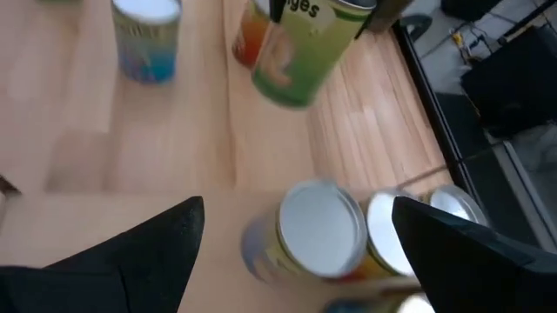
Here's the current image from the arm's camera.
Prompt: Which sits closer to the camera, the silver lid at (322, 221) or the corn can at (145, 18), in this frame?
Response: The silver lid is in front.

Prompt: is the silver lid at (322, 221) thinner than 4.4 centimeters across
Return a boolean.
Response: false

